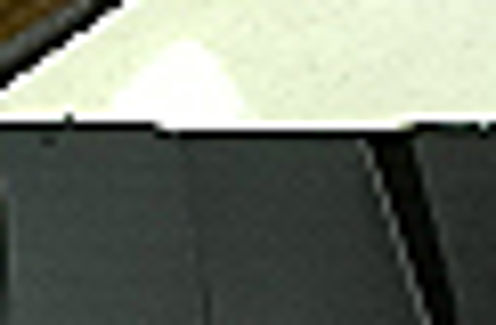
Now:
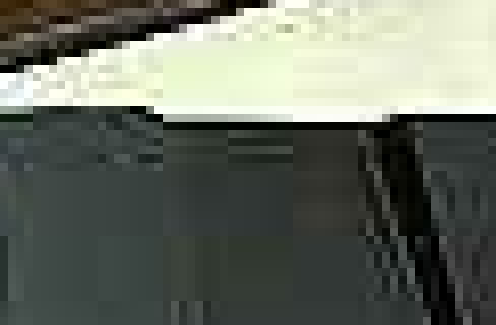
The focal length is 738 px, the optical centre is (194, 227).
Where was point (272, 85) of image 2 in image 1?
[167, 74]
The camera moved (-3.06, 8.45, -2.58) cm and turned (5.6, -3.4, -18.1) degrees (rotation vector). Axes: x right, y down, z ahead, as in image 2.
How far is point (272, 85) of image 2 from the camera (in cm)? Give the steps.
In image 1: (167, 74)
Lens distortion: small
Corrected for the turn = (167, 74) rotated by (-5.6, 3.4, 18.1) degrees = (247, 153)
Disparity in y = 153 - 85 = 68 px
Pixels from centre = 153 - 227 = -74 px
Depth = (focal length * move down - pixels from centre * move ahead) / disparity = (738 * 8.45 - (-74) * (-2.58)) / 68 = (6236.1 - 190.92) / 68 = 6045.18 / 68 = 88.9 cm
